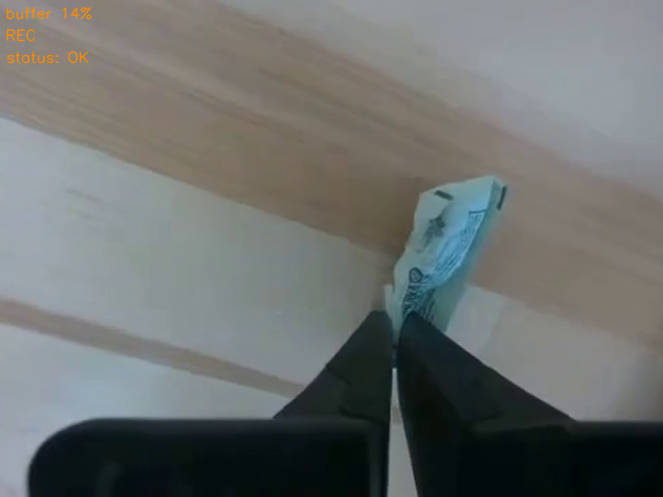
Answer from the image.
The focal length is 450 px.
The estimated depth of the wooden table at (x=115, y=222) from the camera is 3.8 in.
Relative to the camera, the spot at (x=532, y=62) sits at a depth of 3.8 in.
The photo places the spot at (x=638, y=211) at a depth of 4.3 in.
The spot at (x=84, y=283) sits 3.9 in from the camera.
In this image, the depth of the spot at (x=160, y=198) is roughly 3.8 in.
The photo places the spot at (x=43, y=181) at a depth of 3.6 in.
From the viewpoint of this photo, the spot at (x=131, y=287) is 4.0 in away.
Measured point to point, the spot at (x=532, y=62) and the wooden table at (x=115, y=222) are 3.8 in apart.
